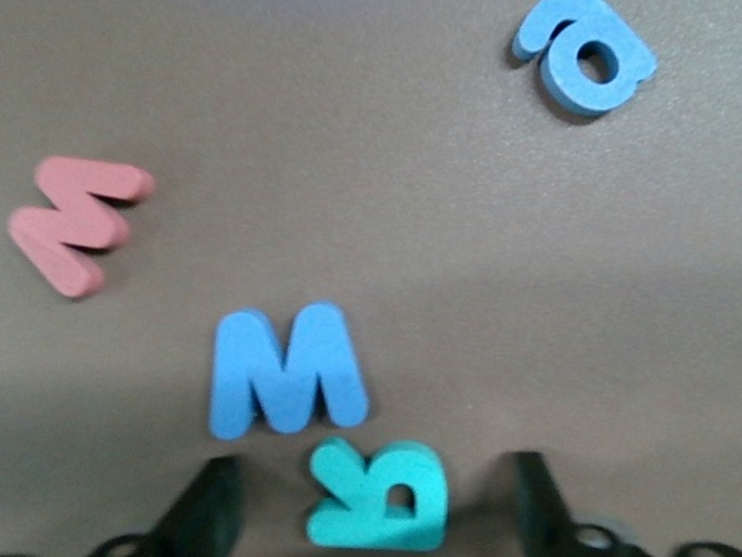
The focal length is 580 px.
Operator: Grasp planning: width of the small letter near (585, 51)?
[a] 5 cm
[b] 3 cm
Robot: [b]
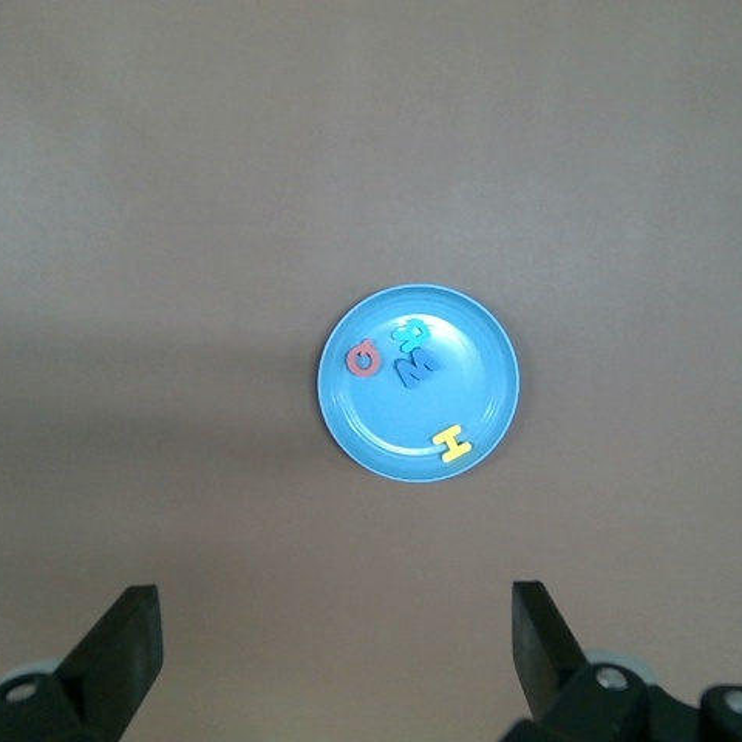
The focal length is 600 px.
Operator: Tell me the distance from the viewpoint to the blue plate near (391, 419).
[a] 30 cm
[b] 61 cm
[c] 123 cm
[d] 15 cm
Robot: [b]
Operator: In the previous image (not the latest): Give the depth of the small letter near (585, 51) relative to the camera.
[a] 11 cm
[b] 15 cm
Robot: [b]
